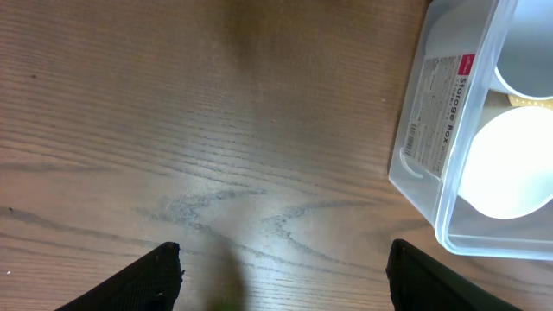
horizontal and vertical gripper correction for the container at (467, 24) (cm) = right 12.2 / up 7.0
camera depth of the container at (467, 24) (cm) = 17.8
